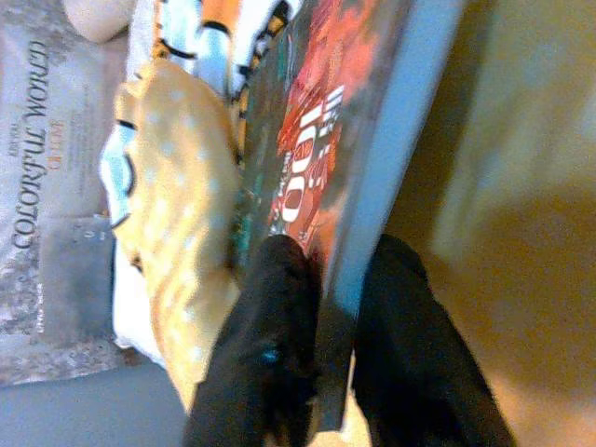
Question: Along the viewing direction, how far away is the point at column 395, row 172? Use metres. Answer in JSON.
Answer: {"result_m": 0.074}

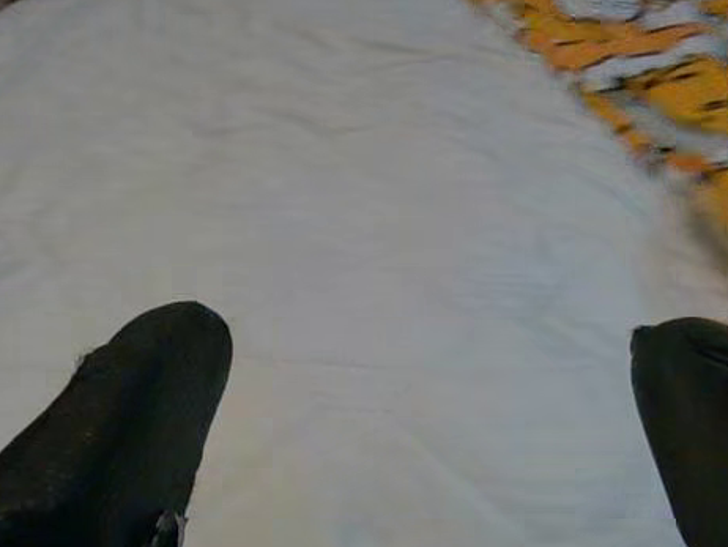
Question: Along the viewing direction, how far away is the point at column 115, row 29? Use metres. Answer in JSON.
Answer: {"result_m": 0.900}

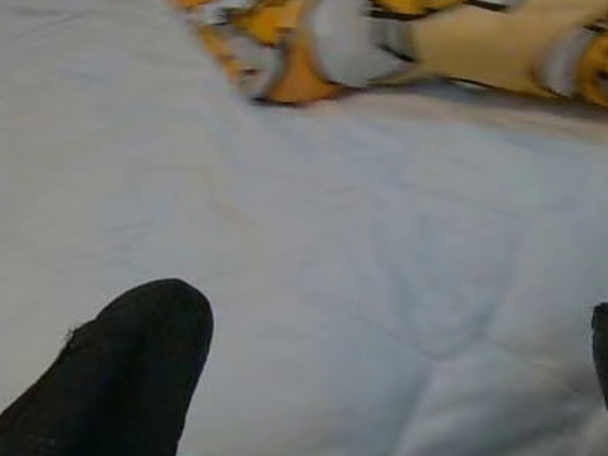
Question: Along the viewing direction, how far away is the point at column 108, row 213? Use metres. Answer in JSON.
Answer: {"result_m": 0.440}

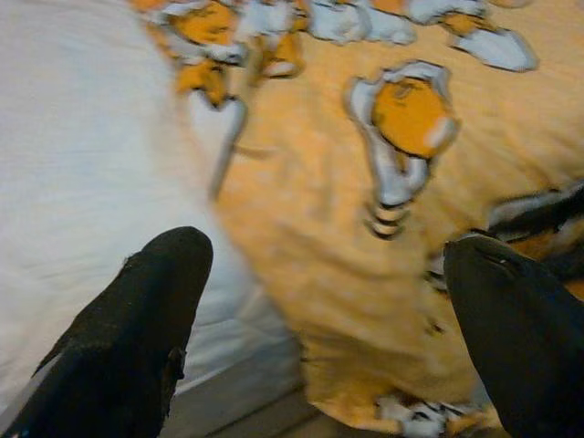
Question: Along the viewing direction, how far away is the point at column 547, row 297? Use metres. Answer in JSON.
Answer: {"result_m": 0.069}

